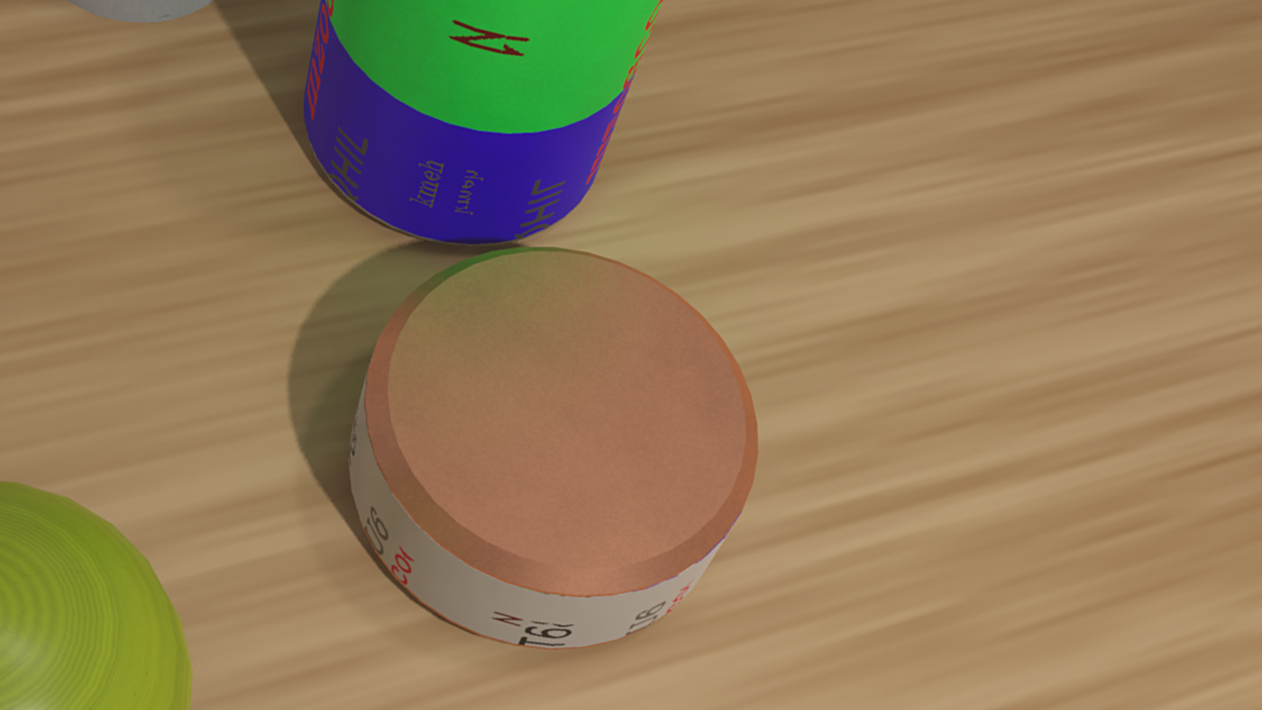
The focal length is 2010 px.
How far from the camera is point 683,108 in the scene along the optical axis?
1.702 ft

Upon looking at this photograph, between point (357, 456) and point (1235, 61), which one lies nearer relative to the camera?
point (357, 456)

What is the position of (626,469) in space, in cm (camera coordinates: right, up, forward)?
(-0.1, -2.4, 41.5)

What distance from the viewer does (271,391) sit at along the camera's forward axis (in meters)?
0.445

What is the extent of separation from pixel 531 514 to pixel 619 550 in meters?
0.019

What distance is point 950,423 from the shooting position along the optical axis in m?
0.486

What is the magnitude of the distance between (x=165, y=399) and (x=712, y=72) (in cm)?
17.4

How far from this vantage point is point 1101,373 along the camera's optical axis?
0.506 metres

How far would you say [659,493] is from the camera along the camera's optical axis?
414mm

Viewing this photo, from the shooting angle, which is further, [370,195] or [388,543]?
[370,195]

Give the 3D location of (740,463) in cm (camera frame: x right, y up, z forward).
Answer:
(2.3, -2.3, 42.3)

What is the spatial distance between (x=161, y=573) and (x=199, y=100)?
126mm

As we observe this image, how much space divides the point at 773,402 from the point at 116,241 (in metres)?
0.157

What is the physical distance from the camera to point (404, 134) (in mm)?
444

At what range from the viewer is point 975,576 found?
0.465 metres

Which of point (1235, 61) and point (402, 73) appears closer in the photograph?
point (402, 73)

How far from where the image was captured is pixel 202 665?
0.407 m

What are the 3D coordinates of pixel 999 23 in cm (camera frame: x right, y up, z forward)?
(10.4, 9.3, 56.5)

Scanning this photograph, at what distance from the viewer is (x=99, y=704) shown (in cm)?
33.2

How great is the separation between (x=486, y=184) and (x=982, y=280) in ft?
0.451

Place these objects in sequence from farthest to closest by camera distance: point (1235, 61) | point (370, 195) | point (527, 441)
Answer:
1. point (1235, 61)
2. point (370, 195)
3. point (527, 441)

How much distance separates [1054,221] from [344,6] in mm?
203

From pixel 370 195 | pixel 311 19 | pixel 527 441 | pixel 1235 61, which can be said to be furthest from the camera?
pixel 1235 61
